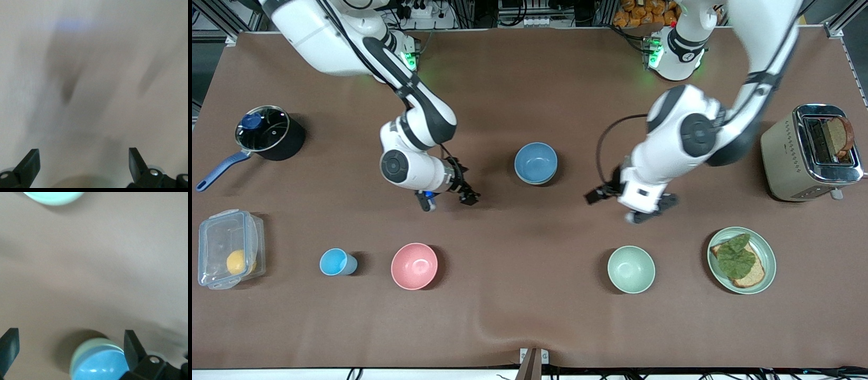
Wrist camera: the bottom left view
### What's the along-axis gap between the gripper tips and the green bowl at (91, 345) in inches? Number only.
8.8

### The green bowl at (91, 345) — left of the gripper or not?
No

### Vertical misalignment, gripper frame, to the green bowl at (91, 345): how much and which way in inches?
down 4.8

